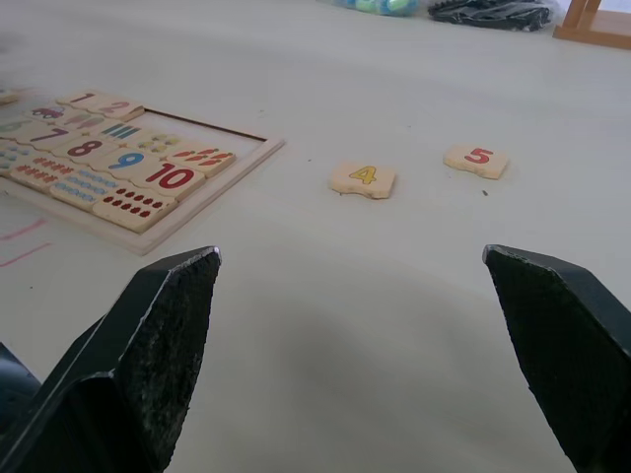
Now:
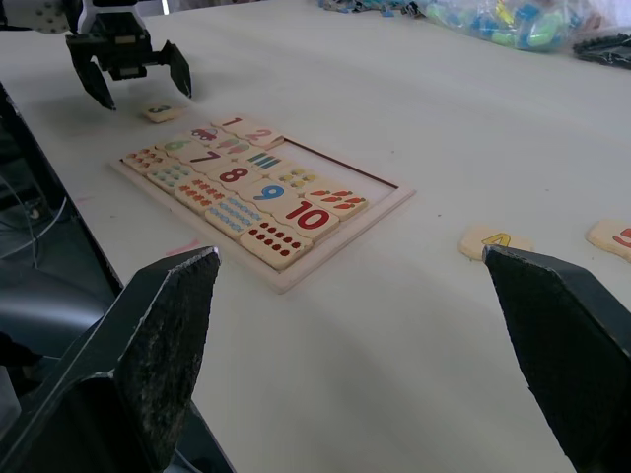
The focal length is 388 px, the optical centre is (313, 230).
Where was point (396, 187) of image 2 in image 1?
[265, 140]
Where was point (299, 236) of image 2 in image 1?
[160, 196]
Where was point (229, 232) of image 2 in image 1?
[79, 203]
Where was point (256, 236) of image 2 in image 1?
[112, 203]
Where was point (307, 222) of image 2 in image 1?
[169, 182]
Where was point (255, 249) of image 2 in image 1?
[111, 216]
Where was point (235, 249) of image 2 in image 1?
[87, 219]
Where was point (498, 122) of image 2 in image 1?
[363, 75]
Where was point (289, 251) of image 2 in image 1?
[149, 212]
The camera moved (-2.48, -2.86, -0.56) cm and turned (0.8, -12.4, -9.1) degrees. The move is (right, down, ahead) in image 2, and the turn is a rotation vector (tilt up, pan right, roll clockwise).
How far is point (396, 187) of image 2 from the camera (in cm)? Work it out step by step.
In image 1: (265, 140)
Lens distortion: small
Corrected for the turn = (265, 140) rotated by (-0.8, 12.4, 9.1) degrees = (363, 146)
Shift in y = 146 - 187 = -41 px
Pixels from centre = 146 - 230 = -84 px
Depth = (focal length · move down - pixels from centre · move ahead) / shift = (388 · (-2.86) - (-84) · (-0.56)) / (-41) = (-1109.68 - 47.04) / (-41) = -1156.72 / (-41) = 28.2 cm
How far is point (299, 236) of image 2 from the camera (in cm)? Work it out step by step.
In image 1: (160, 196)
Lens distortion: small
Corrected for the turn = (160, 196) rotated by (-0.8, 12.4, 9.1) degrees = (257, 187)
Shift in y = 187 - 236 = -49 px
Pixels from centre = 187 - 230 = -43 px
Depth = (focal length · move down - pixels from centre · move ahead) / shift = (388 · (-2.86) - (-43) · (-0.56)) / (-49) = (-1109.68 - 24.08) / (-49) = -1133.76 / (-49) = 23.1 cm
